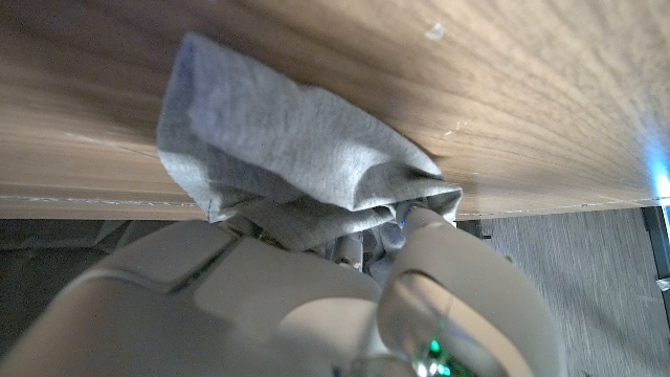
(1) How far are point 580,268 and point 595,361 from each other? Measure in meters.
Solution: ~0.509 meters
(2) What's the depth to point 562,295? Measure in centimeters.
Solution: ~154.4 centimeters
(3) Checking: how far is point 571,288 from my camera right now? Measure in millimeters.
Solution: ~1515 millimeters
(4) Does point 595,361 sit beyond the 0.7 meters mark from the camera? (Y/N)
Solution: Y
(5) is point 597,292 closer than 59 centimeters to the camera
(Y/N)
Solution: N
